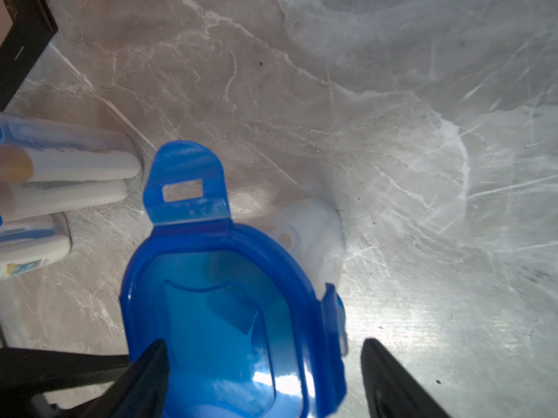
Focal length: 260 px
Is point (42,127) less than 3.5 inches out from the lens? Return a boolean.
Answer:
False
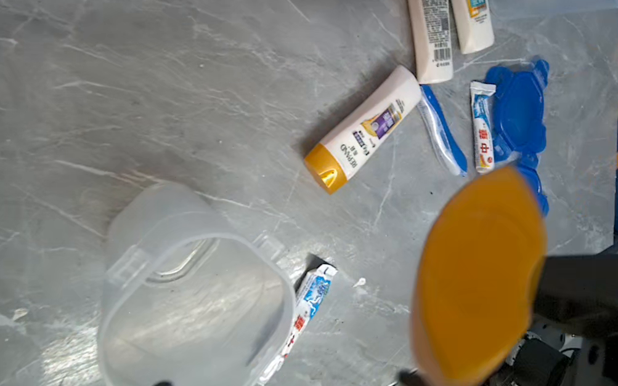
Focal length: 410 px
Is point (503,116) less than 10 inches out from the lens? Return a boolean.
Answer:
False
